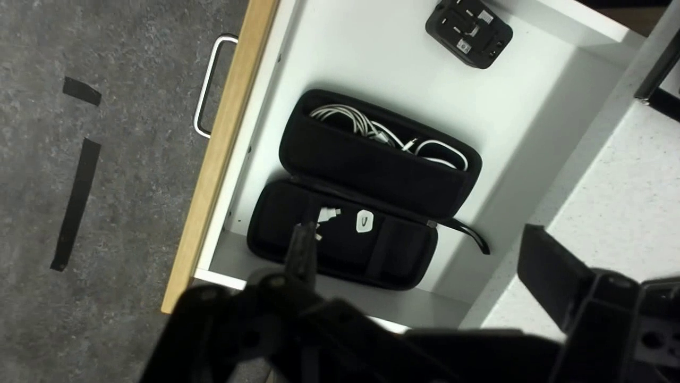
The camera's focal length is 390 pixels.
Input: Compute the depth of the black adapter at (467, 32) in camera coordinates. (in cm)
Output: 40.7 cm
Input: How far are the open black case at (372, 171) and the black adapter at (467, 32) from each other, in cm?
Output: 18.1 cm
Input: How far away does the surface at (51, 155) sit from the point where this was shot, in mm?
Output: 1155 mm
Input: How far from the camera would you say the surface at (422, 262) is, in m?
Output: 0.521 m
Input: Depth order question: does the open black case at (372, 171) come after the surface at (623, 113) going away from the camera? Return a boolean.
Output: true
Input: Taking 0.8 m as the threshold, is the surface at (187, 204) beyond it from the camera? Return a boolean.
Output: true
